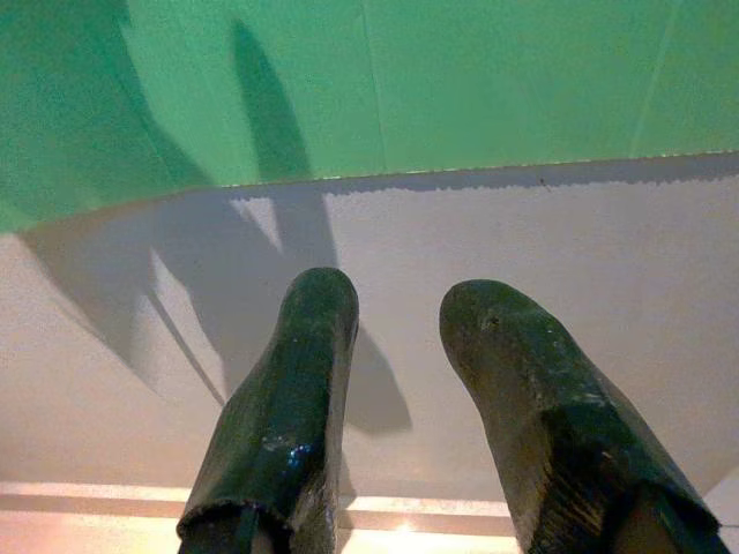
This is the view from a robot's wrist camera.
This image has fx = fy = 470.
[request] For this image, determine the depth of the point at (135, 377). I need it in centimetres. Round it. Number only.
[reply] 42
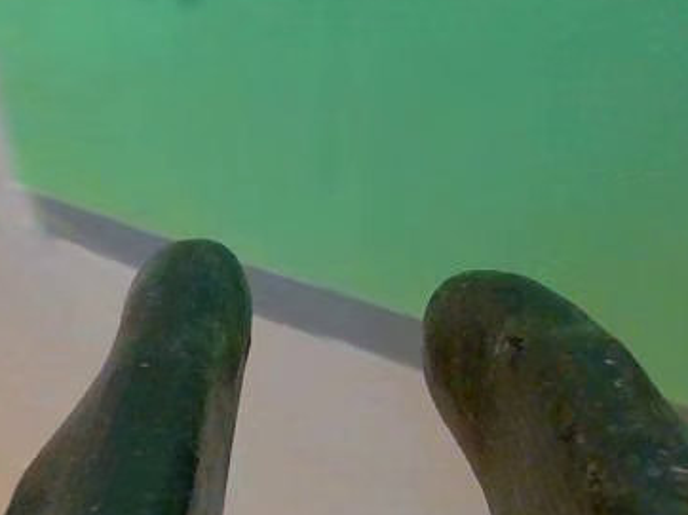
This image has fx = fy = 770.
[request] For this image, determine the depth of the point at (305, 179). I need it in centimetres. Round it. Number only.
[reply] 28
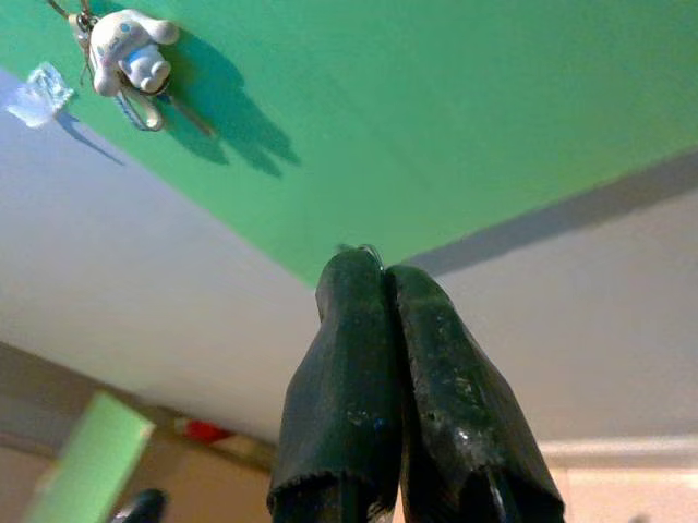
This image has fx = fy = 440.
[request] For this image, determine the depth of the point at (369, 174). I need it in centimetres. Round it. Number only.
[reply] 26
